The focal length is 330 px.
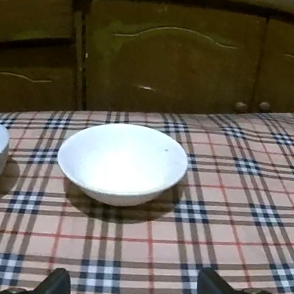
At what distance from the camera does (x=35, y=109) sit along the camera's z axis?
0.750m

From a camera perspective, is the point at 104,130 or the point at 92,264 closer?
the point at 92,264

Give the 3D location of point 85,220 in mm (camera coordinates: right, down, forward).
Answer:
(-70, 83, 363)

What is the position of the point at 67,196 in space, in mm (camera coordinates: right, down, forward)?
(-99, 60, 394)

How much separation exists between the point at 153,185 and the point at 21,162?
194 millimetres

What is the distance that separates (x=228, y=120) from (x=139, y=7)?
0.957 ft

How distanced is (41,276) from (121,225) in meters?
0.110

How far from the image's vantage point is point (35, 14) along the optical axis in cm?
61.6

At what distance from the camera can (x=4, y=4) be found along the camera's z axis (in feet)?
1.965

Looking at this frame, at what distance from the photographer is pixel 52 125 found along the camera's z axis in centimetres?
54.6

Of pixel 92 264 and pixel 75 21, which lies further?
pixel 75 21

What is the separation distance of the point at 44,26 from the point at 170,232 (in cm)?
50.3

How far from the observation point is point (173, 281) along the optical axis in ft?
0.983

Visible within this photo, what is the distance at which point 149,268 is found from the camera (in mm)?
312

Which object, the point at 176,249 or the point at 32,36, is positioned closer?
the point at 176,249

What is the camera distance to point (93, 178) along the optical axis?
403 mm

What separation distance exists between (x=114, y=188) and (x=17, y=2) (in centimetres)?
46.5

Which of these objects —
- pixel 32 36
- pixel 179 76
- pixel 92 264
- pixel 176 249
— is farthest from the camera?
pixel 179 76

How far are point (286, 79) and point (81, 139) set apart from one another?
51.6 cm

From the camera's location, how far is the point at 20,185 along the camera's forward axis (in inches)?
16.00

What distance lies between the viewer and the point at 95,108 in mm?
744

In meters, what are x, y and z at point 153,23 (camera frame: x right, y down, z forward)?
(0.015, -0.259, 0.652)

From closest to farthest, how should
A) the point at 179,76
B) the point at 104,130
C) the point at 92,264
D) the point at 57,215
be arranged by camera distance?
the point at 92,264, the point at 57,215, the point at 104,130, the point at 179,76
